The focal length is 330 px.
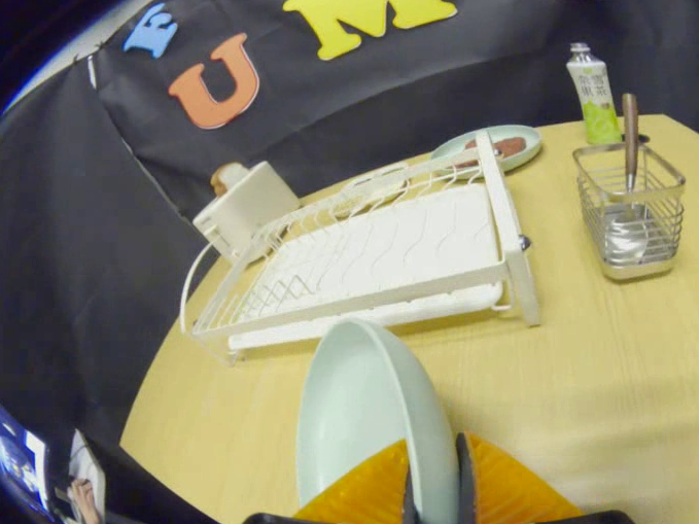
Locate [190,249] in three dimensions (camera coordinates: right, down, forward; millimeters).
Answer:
(-590, -72, 1116)

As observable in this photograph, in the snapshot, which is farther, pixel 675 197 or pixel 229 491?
pixel 229 491

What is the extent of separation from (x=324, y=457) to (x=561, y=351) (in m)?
0.205

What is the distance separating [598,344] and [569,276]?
8.6 centimetres

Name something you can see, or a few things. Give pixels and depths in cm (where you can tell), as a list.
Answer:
- spoon (629, 150)
- white dish rack (380, 253): 42.4 cm
- green-and-white tube (593, 94): 32.2 cm
- pale green plate (364, 408)
- wire basket (631, 212)

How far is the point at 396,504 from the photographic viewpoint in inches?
2.99

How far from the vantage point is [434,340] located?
27.1 centimetres

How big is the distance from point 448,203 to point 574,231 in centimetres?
19.4

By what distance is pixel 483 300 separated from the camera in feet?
0.810

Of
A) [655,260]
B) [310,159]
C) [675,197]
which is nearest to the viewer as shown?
[675,197]

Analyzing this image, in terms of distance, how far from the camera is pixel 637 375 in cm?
14.3

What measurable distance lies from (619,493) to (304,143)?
3.118ft

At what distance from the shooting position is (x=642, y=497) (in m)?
0.077

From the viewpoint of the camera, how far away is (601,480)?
4.14 inches

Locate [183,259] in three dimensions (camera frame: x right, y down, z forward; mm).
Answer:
(-611, -33, 1095)

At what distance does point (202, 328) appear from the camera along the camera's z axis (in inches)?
15.24

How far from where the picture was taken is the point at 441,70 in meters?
0.616

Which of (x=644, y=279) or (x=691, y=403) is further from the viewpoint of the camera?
(x=644, y=279)
